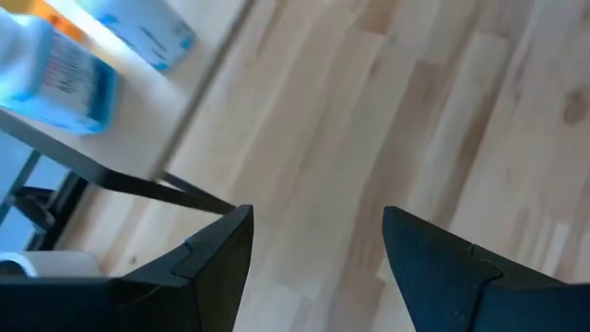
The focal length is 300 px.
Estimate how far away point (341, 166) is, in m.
0.318
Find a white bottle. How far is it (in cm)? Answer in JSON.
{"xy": [58, 82], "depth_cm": 16.8}
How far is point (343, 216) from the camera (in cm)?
30.5
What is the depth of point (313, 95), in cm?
34.5
